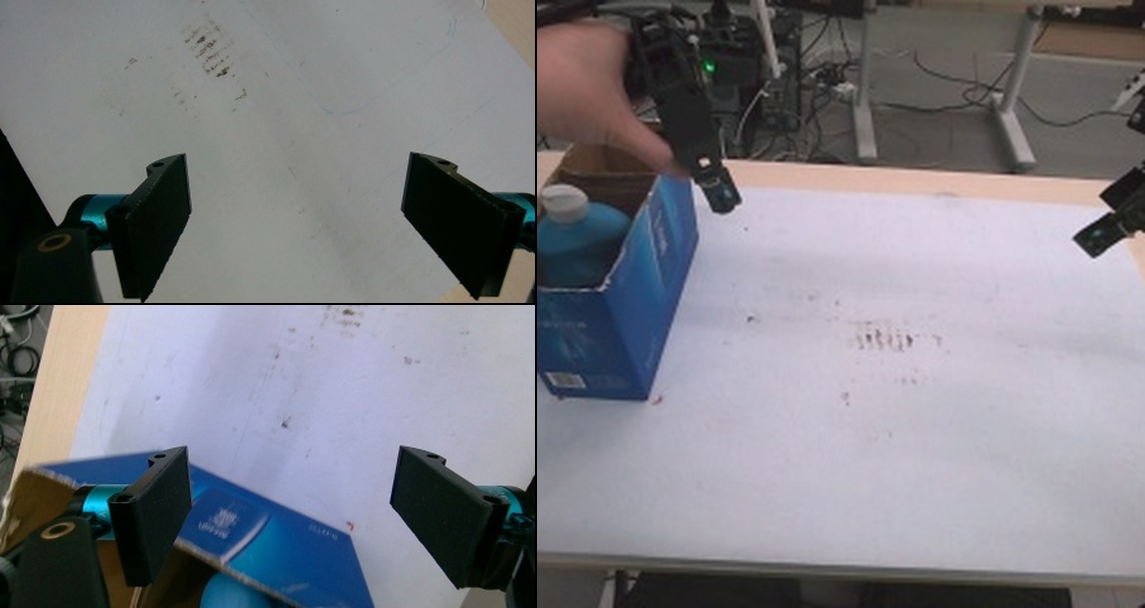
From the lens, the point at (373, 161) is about 28.2 cm away.
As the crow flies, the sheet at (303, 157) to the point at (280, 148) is 2.5 cm.
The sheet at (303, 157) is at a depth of 28.5 cm.
